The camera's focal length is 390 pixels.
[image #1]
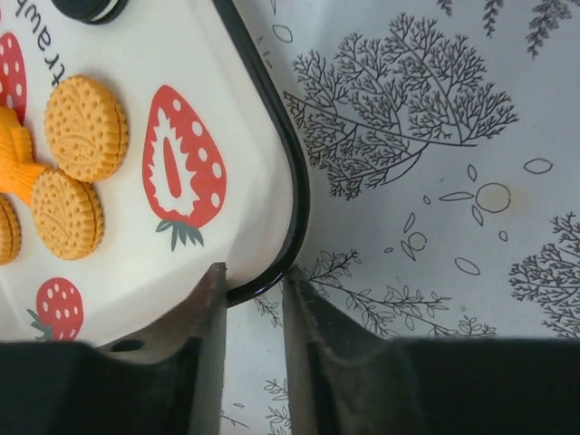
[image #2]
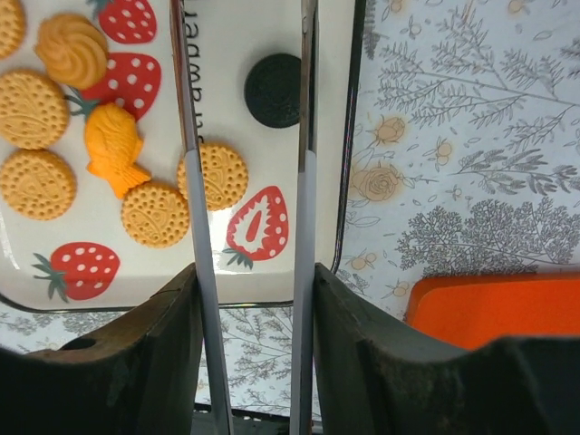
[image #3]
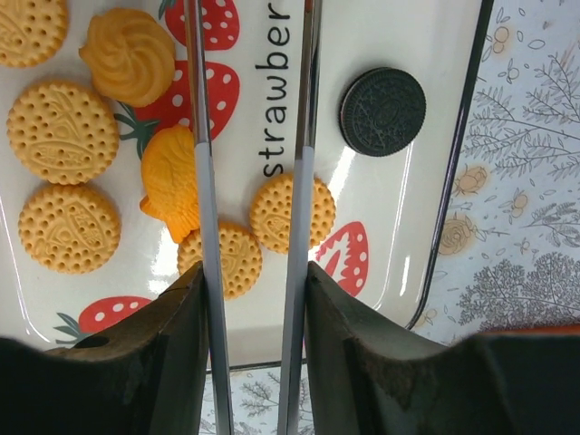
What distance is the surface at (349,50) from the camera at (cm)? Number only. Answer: 20.3
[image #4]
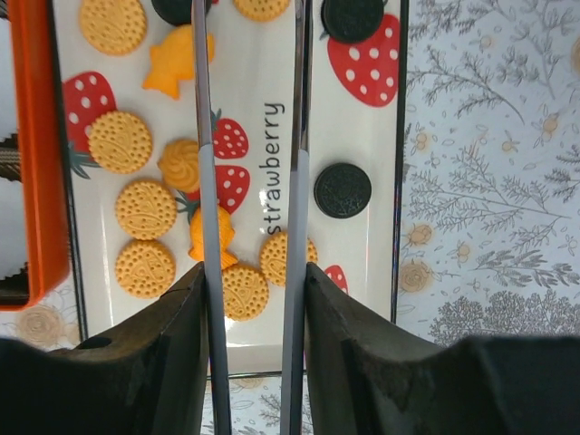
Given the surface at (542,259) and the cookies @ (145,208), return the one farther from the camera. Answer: surface at (542,259)
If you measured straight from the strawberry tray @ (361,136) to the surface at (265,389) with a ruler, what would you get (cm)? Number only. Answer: 24.0
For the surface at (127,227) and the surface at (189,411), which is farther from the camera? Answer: surface at (127,227)
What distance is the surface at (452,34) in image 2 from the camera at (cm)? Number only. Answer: 26.2
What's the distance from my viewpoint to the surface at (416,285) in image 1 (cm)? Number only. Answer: 13.4
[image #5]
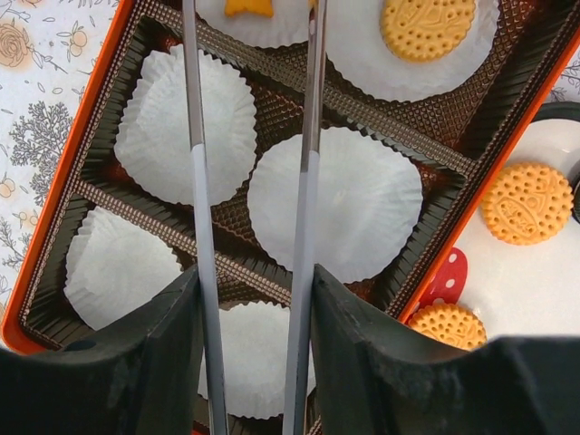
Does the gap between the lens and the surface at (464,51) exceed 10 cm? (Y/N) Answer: Y.
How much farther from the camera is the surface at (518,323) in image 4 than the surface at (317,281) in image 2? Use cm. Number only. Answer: 25.8
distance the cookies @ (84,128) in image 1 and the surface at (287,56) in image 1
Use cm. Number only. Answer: 9.9
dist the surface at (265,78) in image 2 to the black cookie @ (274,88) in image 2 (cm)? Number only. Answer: 0.8
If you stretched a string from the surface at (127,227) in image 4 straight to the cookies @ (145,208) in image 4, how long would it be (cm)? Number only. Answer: 2.1
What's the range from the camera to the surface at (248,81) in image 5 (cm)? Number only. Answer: 22.8
